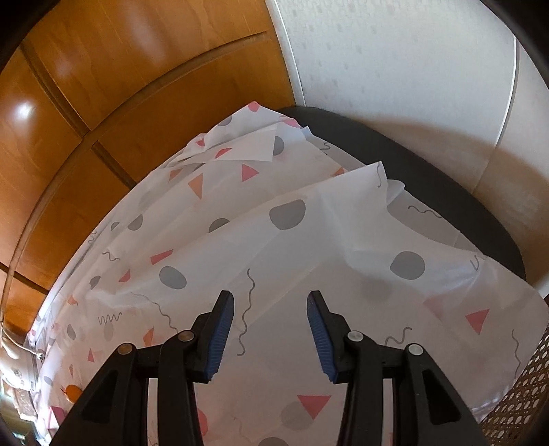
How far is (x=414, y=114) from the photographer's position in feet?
0.703

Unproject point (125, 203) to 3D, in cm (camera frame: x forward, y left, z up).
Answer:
(32.9, 27.6, 6.6)

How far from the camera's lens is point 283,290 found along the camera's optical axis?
0.634 feet

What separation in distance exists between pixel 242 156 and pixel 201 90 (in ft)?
0.581

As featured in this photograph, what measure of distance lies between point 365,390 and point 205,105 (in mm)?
427

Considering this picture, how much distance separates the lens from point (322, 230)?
0.570ft

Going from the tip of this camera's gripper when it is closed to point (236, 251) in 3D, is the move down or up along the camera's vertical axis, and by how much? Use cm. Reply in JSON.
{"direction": "up", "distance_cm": 2.5}

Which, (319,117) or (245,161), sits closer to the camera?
(245,161)

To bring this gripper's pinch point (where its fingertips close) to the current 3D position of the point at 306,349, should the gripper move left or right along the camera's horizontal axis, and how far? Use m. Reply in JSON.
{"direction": "right", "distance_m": 0.031}

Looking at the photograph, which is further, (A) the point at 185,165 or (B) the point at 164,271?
(A) the point at 185,165

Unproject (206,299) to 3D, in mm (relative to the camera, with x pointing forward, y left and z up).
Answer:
(210, 68, -64)

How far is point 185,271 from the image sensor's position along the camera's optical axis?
0.658 ft

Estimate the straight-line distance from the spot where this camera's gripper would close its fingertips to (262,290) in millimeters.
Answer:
70

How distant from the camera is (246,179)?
10.75 inches

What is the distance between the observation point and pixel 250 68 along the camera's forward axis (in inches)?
12.22

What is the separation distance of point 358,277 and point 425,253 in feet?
0.218

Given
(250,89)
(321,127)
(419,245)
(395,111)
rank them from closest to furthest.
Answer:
(419,245)
(395,111)
(321,127)
(250,89)

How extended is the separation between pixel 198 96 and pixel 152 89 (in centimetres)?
8.8

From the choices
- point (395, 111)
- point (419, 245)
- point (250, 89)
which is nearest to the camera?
point (419, 245)

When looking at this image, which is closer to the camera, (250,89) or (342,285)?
(342,285)

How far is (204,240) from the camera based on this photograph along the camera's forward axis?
19.4 cm

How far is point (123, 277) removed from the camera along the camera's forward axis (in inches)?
9.63

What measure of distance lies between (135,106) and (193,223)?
0.236m

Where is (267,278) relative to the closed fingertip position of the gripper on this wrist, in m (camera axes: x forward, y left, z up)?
(0.068, 0.003, -0.001)

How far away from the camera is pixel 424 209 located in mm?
196

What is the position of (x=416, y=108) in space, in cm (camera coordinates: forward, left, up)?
(20.4, -21.0, 18.6)

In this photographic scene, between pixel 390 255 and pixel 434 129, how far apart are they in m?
0.221
